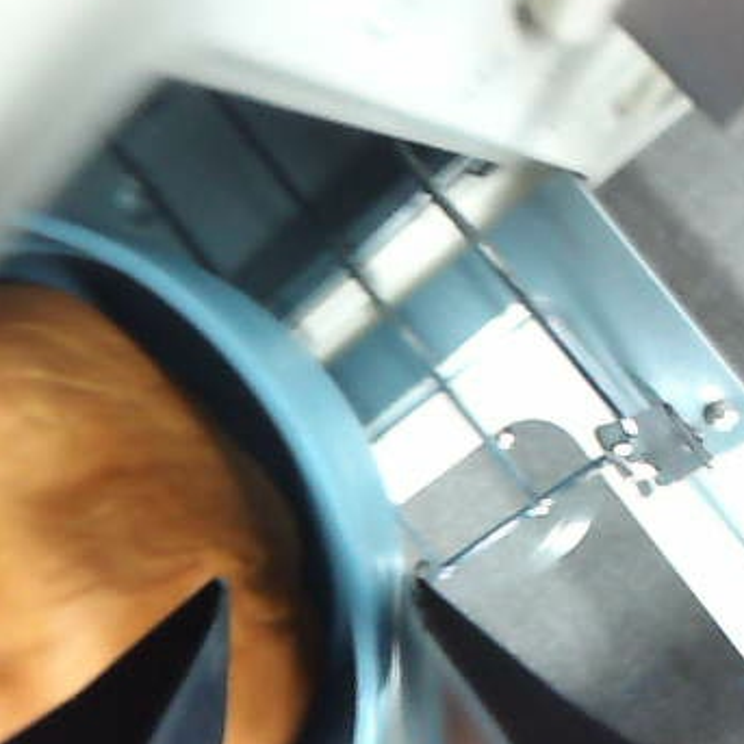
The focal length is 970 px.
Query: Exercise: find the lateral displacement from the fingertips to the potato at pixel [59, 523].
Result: left by 3.6 centimeters
